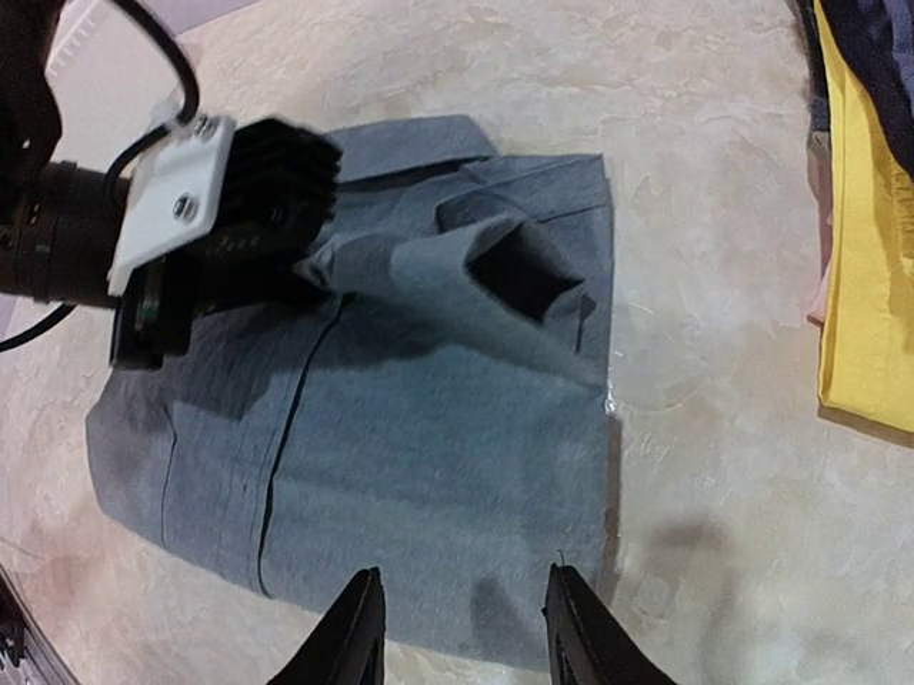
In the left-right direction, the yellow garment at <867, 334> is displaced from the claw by 148 mm right.
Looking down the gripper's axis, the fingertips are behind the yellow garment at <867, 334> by 60 mm.
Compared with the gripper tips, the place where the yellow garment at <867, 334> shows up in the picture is higher.
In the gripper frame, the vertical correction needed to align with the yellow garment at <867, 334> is 33 mm up.
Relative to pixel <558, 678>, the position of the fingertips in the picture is higher.
